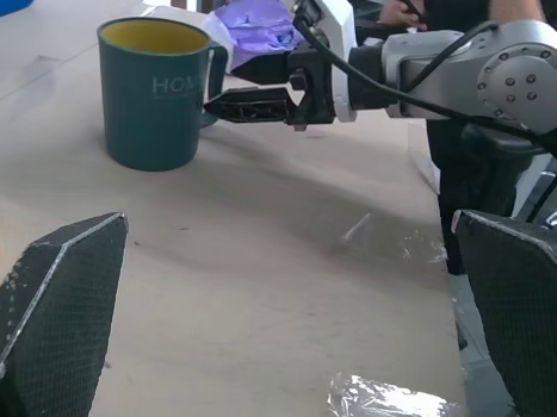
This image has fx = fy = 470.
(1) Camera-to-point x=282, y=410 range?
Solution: 8.5 in
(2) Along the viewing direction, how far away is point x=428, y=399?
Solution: 9.3 in
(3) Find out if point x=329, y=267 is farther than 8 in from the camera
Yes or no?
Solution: Yes
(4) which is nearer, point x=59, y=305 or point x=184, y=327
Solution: Point x=59, y=305
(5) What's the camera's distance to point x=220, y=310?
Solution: 10.0 in
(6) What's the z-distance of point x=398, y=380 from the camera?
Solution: 9.5 in
